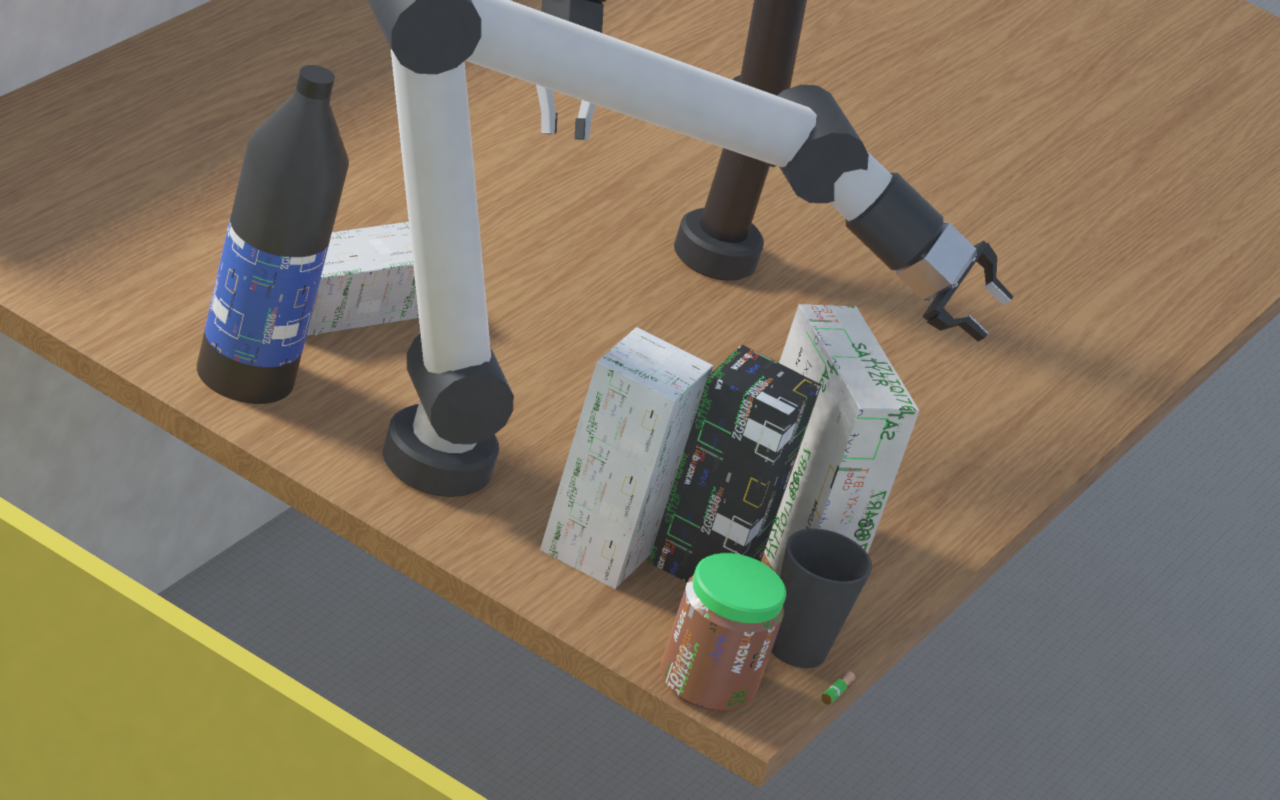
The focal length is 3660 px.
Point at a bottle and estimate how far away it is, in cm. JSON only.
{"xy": [275, 247], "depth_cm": 311.9}
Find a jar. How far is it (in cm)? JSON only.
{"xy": [724, 632], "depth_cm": 296.4}
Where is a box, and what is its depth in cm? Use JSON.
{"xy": [735, 462], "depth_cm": 308.0}
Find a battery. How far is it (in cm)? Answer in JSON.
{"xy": [838, 688], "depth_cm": 306.7}
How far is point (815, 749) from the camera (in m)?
4.47
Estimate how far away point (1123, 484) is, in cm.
515.5
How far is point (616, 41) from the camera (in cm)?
305.2
